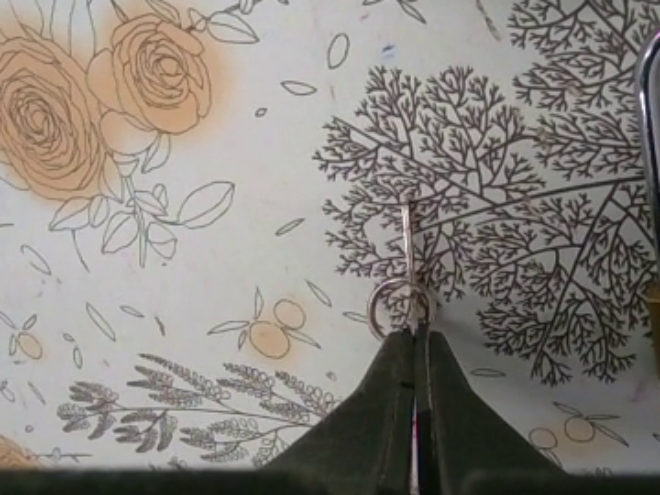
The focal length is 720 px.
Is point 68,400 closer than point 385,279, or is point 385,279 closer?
point 385,279

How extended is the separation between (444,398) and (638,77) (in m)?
0.06

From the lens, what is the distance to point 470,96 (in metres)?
0.13

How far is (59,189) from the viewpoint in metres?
0.19

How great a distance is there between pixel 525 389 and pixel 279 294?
0.201 ft

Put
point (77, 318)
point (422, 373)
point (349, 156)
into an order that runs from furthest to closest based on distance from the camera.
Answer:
point (77, 318)
point (349, 156)
point (422, 373)

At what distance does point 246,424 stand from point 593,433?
9.3cm

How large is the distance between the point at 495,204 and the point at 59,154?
0.11m

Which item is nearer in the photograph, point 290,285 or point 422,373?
point 422,373

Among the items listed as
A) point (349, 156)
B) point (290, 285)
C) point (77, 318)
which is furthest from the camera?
point (77, 318)

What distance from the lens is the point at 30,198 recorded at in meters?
0.20

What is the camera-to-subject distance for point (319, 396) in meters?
0.18

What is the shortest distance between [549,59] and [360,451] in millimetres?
76

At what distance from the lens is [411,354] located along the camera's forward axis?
0.423 feet

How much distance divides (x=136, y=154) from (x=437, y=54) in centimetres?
8.0

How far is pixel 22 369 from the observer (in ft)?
0.77

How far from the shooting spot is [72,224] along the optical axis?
0.20 m

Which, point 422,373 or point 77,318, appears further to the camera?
point 77,318

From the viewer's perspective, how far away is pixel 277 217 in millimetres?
164

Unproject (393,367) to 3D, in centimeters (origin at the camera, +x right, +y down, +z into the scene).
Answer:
(1.1, 2.0, 11.9)

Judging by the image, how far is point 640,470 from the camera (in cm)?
14.6

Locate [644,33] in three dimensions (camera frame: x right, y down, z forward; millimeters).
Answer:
(51, -35, 113)

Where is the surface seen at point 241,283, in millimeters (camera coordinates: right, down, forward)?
(-21, 9, 178)
